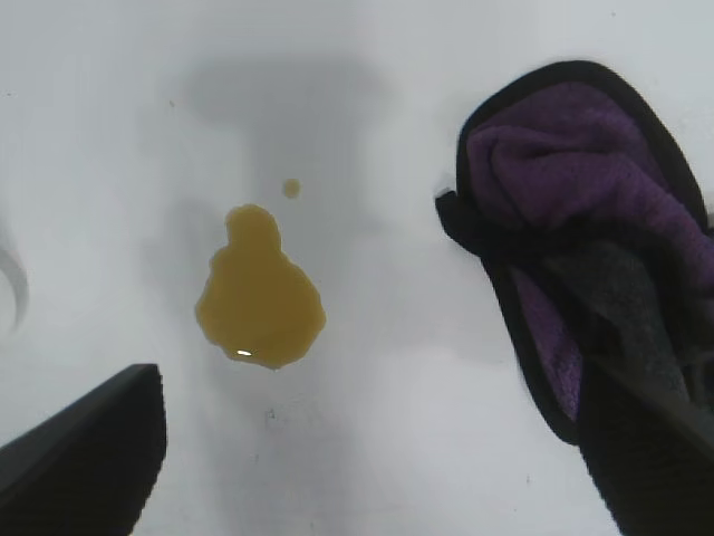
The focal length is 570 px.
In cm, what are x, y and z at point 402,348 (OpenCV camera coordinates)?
(1.8, 4.1, 25.1)

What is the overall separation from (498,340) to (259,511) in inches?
5.80

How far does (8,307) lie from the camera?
0.33m

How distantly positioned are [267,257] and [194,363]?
7.1 cm

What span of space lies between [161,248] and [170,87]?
0.08 meters

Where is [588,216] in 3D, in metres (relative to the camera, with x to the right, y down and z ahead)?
(0.076, -0.013, 0.193)

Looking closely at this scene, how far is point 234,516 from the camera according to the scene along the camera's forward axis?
28.8 cm

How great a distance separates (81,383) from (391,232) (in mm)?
200

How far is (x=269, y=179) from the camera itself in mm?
271

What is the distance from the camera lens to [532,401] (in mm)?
232

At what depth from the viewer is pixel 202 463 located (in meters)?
0.29

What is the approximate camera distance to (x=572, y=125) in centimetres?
20.7

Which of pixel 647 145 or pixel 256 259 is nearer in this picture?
pixel 647 145

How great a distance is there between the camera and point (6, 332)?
334 mm

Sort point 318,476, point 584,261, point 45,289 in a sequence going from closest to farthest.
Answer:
point 584,261, point 318,476, point 45,289

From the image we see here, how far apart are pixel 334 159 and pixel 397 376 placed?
10.1cm

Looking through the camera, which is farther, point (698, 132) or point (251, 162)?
point (251, 162)

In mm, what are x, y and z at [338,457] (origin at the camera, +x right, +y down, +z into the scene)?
(-10, 93, 266)

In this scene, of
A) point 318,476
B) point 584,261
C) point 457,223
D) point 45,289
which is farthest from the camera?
point 45,289

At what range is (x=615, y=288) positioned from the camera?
0.18m

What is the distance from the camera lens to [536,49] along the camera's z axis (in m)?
0.22

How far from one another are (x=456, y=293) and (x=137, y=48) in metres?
0.20

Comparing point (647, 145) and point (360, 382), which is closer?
point (647, 145)
